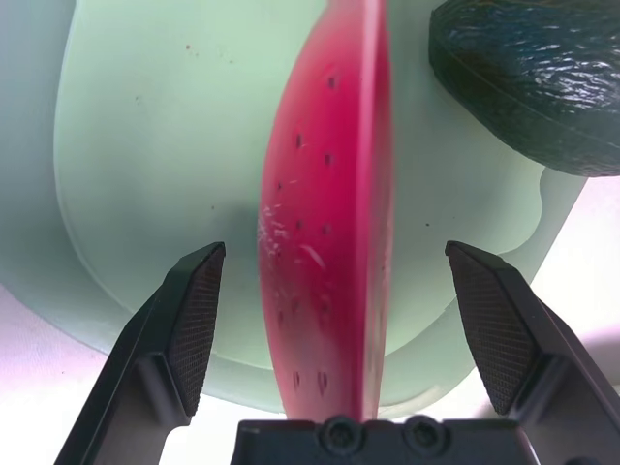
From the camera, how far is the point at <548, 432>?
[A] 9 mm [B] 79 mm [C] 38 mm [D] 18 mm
[B] 79 mm
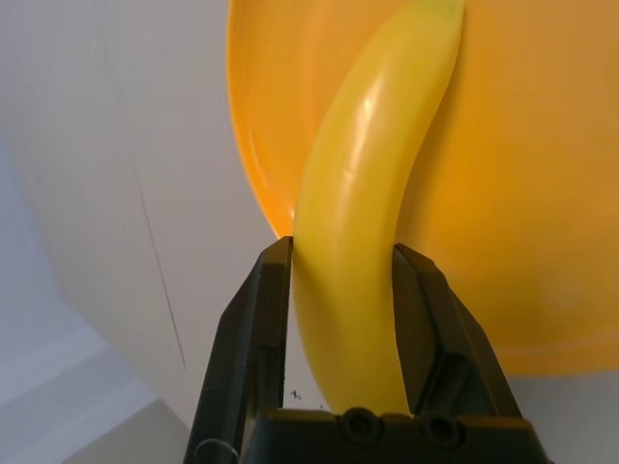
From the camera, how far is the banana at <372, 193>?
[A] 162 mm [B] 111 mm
[B] 111 mm
